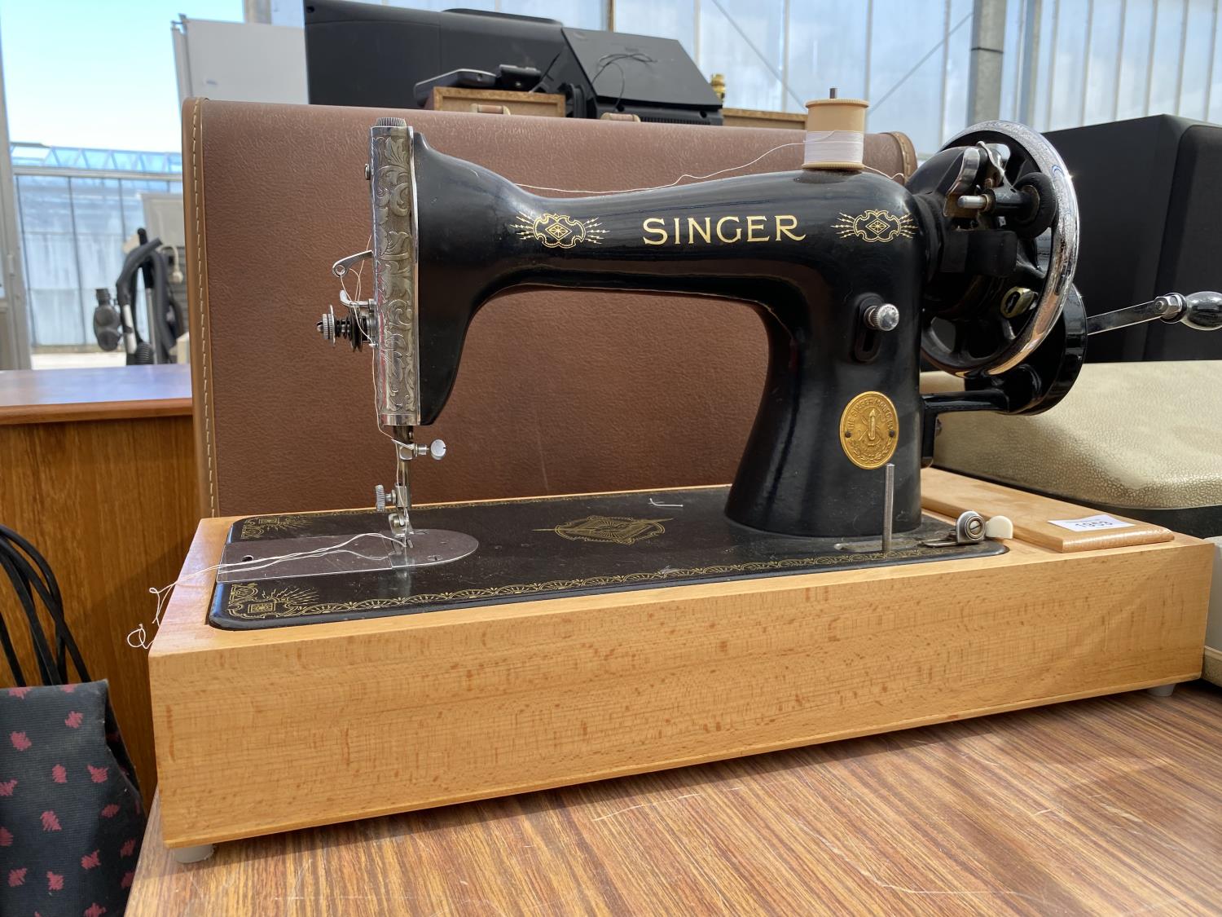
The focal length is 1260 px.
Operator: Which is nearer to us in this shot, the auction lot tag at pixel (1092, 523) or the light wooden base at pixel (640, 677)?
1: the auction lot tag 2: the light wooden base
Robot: 2
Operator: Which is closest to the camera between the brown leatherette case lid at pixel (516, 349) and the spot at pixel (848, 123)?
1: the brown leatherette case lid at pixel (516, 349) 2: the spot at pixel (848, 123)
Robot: 2
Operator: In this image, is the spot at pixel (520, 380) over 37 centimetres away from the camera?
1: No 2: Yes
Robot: 2
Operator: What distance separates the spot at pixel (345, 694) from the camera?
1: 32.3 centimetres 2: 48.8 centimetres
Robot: 2
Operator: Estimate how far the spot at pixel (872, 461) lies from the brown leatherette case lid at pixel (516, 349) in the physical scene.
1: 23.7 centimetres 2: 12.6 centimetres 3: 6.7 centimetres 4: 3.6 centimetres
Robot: 1
